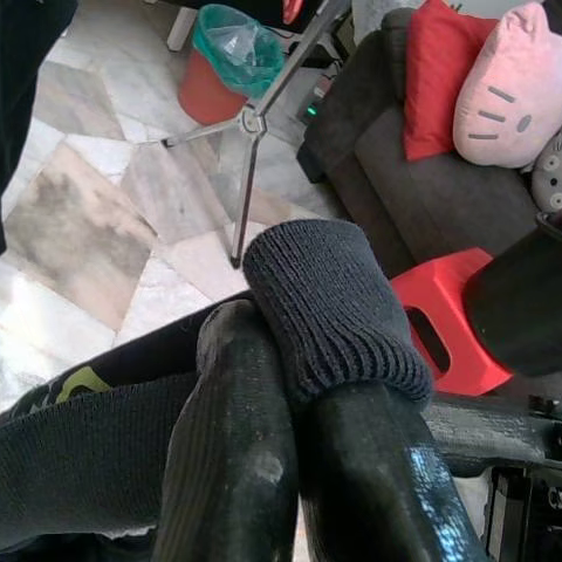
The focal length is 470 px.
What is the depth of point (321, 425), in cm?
6.1
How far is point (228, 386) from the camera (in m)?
0.06
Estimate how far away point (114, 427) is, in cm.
11.0
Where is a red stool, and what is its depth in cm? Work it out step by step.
Pixel: (453, 329)
Endpoints: (436, 257), (490, 390)
Size in the image = √((490 - 436)² + (390 - 257)²) = 144 px
Real size ≈ 28.0 cm
Distance = focal length × real size / size in the image = 470 × 28.0 / 144 = 91.4 cm
